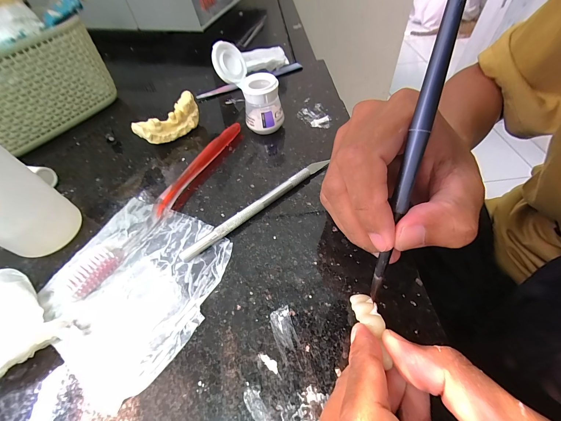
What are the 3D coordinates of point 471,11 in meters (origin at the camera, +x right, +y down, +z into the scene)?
(1.548, -1.607, 1.999)

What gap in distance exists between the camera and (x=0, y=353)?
132mm

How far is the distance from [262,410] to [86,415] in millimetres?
88

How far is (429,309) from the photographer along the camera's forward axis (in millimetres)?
138

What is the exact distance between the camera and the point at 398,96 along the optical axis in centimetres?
11.8

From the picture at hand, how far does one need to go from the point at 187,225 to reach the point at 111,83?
0.789ft

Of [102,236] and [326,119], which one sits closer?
[102,236]

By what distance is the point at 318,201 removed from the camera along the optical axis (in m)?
0.189

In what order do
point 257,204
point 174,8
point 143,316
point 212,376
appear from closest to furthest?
point 212,376
point 143,316
point 257,204
point 174,8

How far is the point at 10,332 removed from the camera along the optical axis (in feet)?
0.453

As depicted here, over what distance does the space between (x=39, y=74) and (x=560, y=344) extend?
17.42 inches

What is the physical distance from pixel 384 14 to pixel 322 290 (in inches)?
46.61

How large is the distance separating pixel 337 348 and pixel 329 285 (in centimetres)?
3.4

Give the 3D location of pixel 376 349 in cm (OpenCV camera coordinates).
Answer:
(4.0, 5.8, 10.3)

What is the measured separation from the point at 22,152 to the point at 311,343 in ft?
1.087

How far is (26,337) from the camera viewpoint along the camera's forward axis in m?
0.137

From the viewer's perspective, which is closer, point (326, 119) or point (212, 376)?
point (212, 376)

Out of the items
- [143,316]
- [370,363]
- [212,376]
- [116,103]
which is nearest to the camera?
[370,363]

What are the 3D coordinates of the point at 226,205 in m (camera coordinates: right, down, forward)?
(-0.043, -0.004, 0.196)

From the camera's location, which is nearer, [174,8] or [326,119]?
[326,119]

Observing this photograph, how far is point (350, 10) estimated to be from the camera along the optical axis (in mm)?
871

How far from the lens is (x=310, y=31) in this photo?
0.860 m

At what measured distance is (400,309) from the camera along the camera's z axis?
0.140m
